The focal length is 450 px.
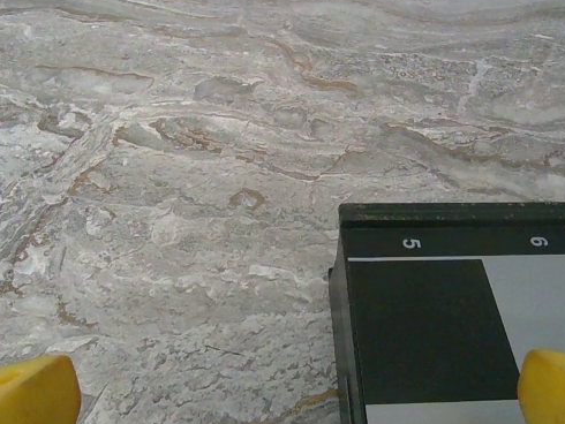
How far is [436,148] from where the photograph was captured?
21.7 cm

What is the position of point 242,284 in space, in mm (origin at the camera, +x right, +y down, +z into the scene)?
(-15, 27, 172)

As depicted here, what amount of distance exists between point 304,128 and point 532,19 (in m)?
0.192

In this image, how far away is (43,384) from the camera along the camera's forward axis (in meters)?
0.085

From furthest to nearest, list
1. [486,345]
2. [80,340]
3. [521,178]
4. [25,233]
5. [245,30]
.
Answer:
[245,30] → [521,178] → [25,233] → [80,340] → [486,345]

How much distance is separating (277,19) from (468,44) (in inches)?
4.77

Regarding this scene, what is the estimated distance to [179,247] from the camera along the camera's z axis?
181 mm

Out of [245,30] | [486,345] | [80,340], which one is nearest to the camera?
[486,345]

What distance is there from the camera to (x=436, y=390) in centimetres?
10.9

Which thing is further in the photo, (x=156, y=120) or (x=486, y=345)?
(x=156, y=120)

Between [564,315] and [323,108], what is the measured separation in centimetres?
15.1

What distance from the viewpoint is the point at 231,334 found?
0.523 feet

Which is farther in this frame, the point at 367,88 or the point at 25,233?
the point at 367,88

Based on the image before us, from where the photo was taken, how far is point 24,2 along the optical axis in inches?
11.59

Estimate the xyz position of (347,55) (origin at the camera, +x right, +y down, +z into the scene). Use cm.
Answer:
(3.9, -9.2, 26.3)

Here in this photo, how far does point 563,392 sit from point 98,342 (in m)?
0.139

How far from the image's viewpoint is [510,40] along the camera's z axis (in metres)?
0.276

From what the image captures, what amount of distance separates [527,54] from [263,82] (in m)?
0.164

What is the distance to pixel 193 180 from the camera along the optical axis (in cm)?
20.3

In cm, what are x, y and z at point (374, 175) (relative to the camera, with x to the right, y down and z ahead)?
(4.2, -1.7, 20.6)

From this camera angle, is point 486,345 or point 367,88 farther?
point 367,88

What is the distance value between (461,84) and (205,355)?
0.651ft

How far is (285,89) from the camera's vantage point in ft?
0.798
